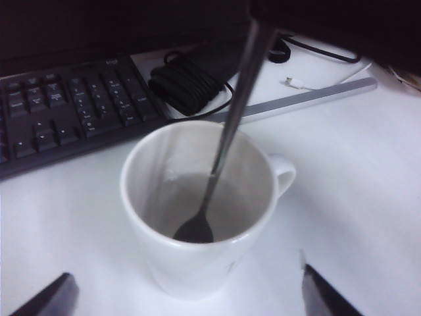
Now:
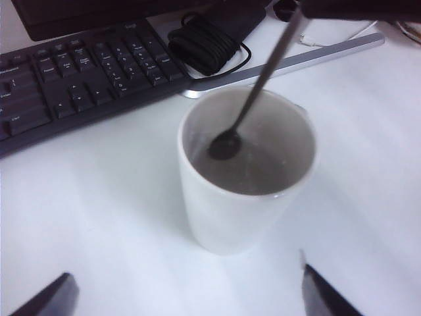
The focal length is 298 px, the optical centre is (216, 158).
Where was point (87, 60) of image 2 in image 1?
[59, 96]
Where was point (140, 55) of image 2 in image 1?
[116, 93]
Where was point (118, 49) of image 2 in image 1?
[94, 86]
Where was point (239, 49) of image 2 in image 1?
[223, 90]
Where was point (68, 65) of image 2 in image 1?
[37, 100]
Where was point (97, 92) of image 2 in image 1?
[63, 131]
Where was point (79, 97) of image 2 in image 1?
[42, 136]
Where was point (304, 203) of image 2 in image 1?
[277, 266]
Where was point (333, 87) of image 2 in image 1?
[320, 133]
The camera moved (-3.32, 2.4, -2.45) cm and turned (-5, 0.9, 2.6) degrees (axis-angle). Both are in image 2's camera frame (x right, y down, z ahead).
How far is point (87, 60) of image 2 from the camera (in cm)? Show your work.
In image 1: (59, 96)
Lens distortion: small
Corrected for the turn = (59, 96) rotated by (5, -0.9, -2.6) degrees = (46, 75)
Disparity in x = 46 - 87 = -41 px
Pixels from centre = 46 - 216 = -170 px
Depth = (focal length * move right - pixels from centre * move ahead) / disparity = (298 * (-3.32) - (-170) * (-2.45)) / (-41) = (-989.36 - 416.5) / (-41) = -1405.86 / (-41) = 34.3 cm
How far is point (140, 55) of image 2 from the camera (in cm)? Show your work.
In image 1: (116, 93)
Lens distortion: small
Corrected for the turn = (116, 93) rotated by (5, -0.9, -2.6) degrees = (105, 70)
Disparity in x = 105 - 140 = -35 px
Pixels from centre = 105 - 216 = -111 px
Depth = (focal length * move right - pixels from centre * move ahead) / disparity = (298 * (-3.32) - (-111) * (-2.45)) / (-35) = (-989.36 - 271.95) / (-35) = -1261.31 / (-35) = 36.0 cm
